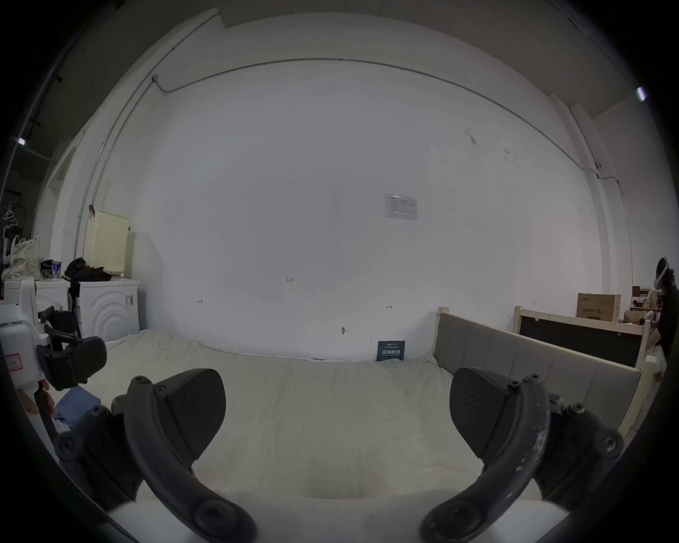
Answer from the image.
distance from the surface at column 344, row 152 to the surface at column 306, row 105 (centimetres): 57.5
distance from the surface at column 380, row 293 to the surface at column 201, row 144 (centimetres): 181.2
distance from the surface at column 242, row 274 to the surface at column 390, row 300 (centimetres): 92.9
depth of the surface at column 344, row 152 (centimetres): 120.8
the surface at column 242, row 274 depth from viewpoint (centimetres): 115.6
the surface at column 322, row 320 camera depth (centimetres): 116.5
